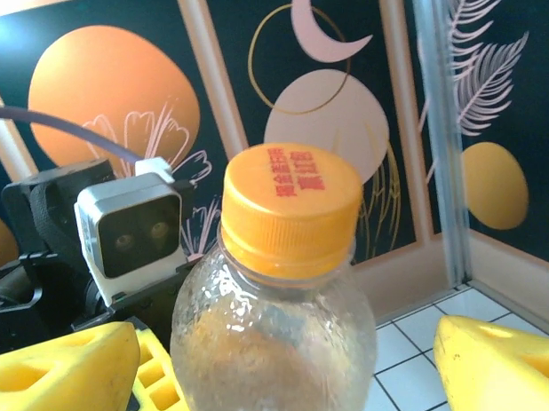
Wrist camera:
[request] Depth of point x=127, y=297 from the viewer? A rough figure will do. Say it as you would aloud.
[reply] One hundred seventy-eight millimetres.
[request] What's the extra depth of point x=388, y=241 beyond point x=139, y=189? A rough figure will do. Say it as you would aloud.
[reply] Six hundred seven millimetres.
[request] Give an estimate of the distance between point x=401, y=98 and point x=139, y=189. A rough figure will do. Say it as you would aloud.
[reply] Six hundred fifty-one millimetres.
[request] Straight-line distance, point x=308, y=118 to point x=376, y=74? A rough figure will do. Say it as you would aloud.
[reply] One hundred fifty-eight millimetres.
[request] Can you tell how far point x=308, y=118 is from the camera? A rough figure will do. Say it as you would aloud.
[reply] Six hundred sixty-five millimetres.
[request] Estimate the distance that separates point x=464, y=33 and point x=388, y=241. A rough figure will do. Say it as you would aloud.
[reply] Four hundred twenty-six millimetres.
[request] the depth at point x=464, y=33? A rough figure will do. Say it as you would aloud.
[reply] Six hundred thirteen millimetres.
